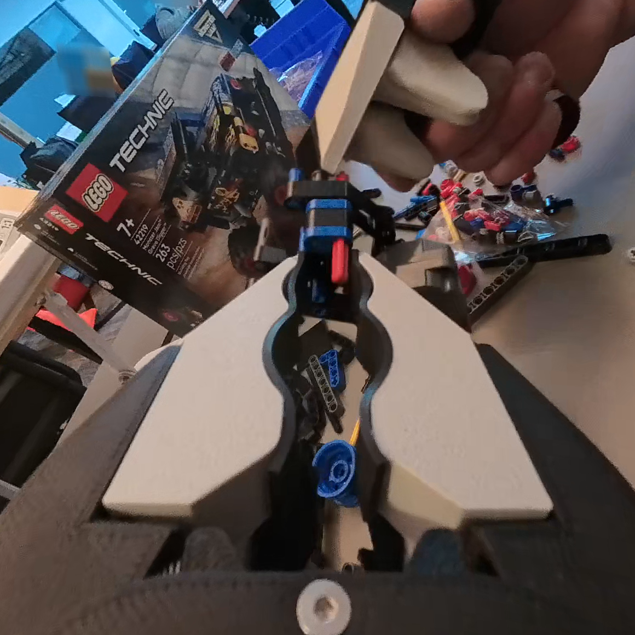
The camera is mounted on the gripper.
What depth does the camera see point (554, 0) at?
Answer:
7.7 in
Is point (560, 484) less than 6 in from the camera? True or false?
Answer:
true
Is the black-and-blue assembly at (326, 233) nearer to the point the photo was taken from than point (496, 468)? True or false?
Answer:
false
Can you tell how far point (27, 382) is from the camera?
Answer:
49.9 in
quick check: point (402, 86) or point (310, 457) closer to cam?
Answer:
point (402, 86)
Determine whether point (358, 217) is positioned at a distance of less than 10 in from the camera. True or false?
Answer:
true
